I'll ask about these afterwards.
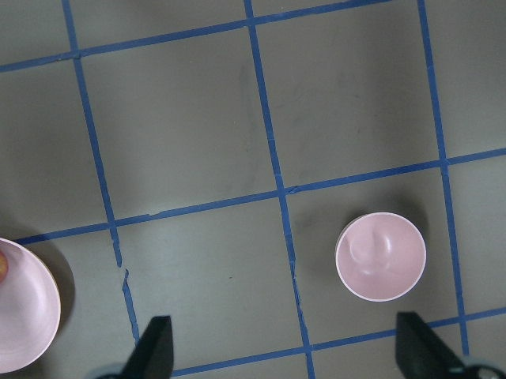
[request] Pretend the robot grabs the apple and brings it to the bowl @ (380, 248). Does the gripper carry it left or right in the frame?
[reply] right
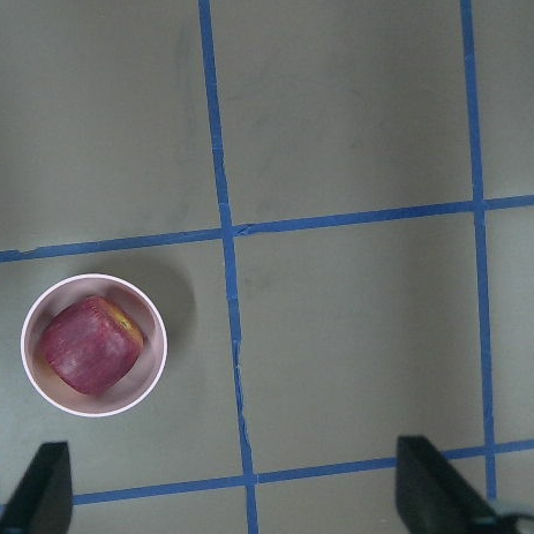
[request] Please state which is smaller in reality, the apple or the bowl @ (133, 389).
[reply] the apple
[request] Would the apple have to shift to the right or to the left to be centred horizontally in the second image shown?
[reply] right
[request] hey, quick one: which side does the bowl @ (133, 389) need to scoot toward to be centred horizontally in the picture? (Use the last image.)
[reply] right
